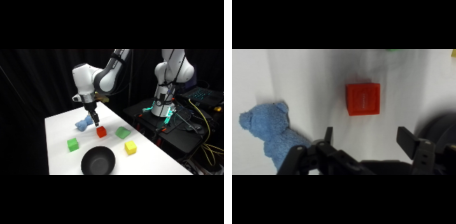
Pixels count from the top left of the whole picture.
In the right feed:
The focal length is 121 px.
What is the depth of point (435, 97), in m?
0.265
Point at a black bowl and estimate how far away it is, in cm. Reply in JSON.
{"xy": [442, 126], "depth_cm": 22.9}
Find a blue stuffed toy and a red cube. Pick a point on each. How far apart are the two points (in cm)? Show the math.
Blue stuffed toy: at (274, 126), depth: about 22.6 cm
Red cube: at (363, 98), depth: about 20.8 cm
Offset in the image plane: about 17.1 cm
Depth offset = 22.6 - 20.8 = 1.8 cm
Distance = sqrt(offset in the image plane^2 + depth offset^2) = sqrt(17.1^2 + 1.8^2) = 17.2 cm
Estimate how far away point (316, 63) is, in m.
0.240
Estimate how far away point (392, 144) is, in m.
0.289
